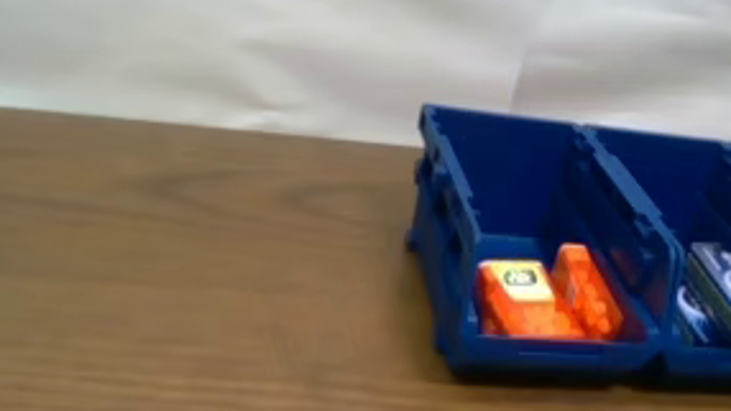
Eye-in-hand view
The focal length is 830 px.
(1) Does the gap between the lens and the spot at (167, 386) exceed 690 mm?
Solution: No.
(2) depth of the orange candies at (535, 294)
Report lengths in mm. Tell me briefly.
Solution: 415 mm.
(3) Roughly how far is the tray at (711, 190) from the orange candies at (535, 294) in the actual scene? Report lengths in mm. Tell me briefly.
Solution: About 170 mm.
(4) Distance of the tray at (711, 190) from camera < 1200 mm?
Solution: Yes.
